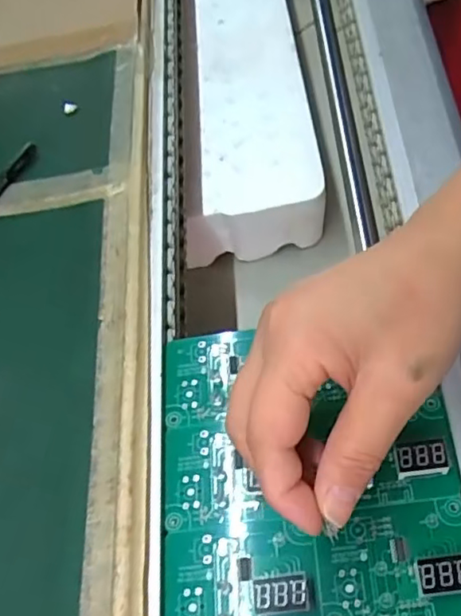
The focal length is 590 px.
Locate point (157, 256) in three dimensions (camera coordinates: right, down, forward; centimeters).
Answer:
(-4.1, -2.8, 36.2)

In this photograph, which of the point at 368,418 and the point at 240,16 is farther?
the point at 240,16

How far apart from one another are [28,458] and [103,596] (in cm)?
8.5

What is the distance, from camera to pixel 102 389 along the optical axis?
30.3cm

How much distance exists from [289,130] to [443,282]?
0.957 ft

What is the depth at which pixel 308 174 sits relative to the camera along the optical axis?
1.469 feet

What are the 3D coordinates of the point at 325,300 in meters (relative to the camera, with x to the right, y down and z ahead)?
(0.034, -0.001, 0.204)

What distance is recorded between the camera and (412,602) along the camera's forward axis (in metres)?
0.23

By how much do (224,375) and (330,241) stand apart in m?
0.21

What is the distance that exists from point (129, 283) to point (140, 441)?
9.3 cm

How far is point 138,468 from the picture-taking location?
11.05 inches

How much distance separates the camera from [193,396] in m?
0.31

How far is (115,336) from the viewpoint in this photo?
1.049 ft

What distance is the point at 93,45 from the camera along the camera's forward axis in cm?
47.0

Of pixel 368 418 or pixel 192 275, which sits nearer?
pixel 368 418

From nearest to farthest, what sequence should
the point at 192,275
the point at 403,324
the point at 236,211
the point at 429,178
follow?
the point at 403,324 < the point at 429,178 < the point at 236,211 < the point at 192,275

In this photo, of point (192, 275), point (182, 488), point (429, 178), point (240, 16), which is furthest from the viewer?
point (240, 16)

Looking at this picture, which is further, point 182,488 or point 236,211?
point 236,211

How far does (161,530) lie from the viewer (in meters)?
0.27

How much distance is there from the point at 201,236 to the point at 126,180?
9.8cm

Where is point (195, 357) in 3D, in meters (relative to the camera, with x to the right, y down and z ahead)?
(-0.017, 0.028, 0.318)

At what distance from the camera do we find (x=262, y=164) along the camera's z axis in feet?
1.50

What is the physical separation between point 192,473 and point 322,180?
25.1cm
